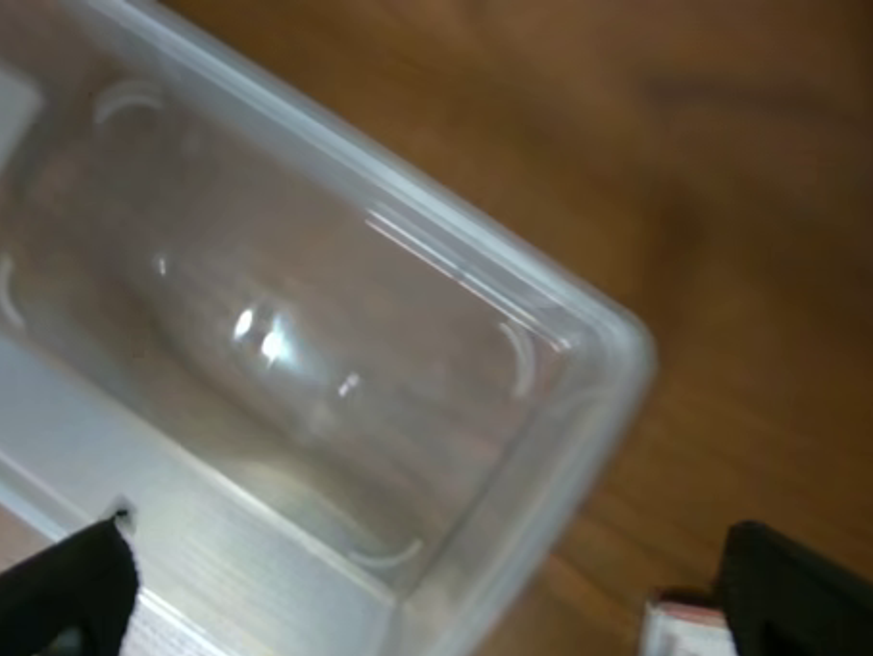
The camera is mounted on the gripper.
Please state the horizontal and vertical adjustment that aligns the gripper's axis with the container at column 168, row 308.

139 millimetres left and 52 millimetres down

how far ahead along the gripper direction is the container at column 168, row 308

243 millimetres

